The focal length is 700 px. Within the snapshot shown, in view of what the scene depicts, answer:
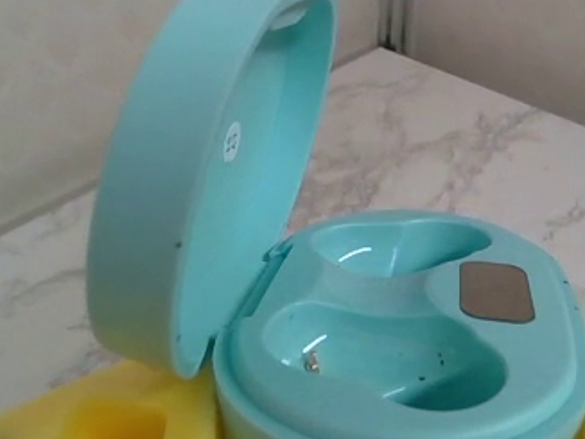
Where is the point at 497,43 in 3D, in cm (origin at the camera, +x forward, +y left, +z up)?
(82.9, -25.4, 21.7)

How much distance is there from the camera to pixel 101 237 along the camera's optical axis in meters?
0.059

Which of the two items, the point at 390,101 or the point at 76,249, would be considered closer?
the point at 76,249

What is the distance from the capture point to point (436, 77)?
2.672 ft

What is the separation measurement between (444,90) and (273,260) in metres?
0.735

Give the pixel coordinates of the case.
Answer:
[399,396]

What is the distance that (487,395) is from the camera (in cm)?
6.8

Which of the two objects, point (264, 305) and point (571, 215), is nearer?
point (264, 305)

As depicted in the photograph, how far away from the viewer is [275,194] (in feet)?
0.334

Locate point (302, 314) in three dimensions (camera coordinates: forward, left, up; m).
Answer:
(0.080, -0.001, -0.010)

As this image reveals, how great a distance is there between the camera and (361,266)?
0.101m

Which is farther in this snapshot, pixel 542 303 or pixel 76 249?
pixel 76 249

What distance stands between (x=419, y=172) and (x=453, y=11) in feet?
0.995

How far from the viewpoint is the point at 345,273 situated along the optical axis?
0.292 ft

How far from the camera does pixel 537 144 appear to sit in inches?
27.39

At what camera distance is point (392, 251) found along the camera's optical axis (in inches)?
4.03

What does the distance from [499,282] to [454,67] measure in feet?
2.815
